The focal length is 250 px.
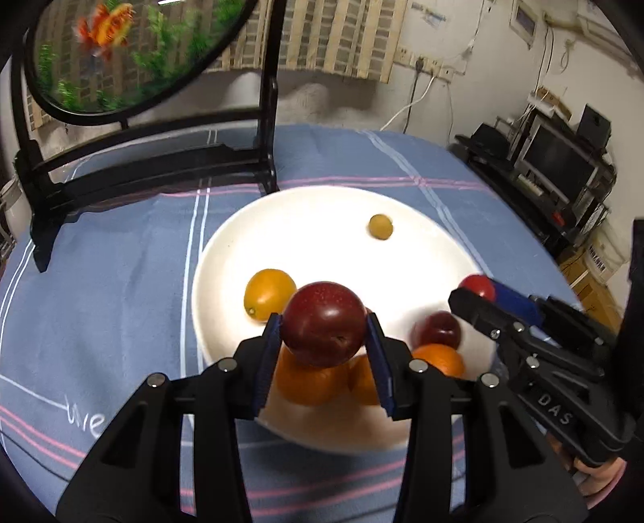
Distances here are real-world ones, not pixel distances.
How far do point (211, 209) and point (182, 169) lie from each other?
6.4cm

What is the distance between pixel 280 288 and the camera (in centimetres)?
16.3

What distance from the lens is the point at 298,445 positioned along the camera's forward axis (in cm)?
12.4

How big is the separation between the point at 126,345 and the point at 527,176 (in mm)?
1663

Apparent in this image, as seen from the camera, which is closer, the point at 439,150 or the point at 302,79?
the point at 439,150

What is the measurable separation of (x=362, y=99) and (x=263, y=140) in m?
0.783

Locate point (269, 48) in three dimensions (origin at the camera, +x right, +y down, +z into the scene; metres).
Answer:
(-0.054, -0.212, 0.183)

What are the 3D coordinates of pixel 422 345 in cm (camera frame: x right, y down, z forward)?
(7.3, 6.5, 16.0)

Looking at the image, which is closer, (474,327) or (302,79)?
(474,327)

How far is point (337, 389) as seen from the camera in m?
0.126

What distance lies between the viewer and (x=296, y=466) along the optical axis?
0.373ft

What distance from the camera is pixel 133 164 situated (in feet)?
0.708

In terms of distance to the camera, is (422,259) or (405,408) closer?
(405,408)

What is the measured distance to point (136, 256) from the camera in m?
0.194

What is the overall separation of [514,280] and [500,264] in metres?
0.030

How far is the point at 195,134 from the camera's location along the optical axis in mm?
385

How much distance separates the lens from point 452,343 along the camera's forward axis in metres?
0.151

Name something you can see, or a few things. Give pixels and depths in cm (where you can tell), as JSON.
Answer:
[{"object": "screen", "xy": [564, 160]}, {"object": "white plate", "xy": [322, 233], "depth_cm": 24.8}, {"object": "dark red plum", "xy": [323, 322], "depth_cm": 9.8}, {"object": "small olive-yellow fruit", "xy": [380, 227], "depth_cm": 24.5}, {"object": "yellow-orange fruit", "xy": [269, 293], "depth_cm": 15.8}]
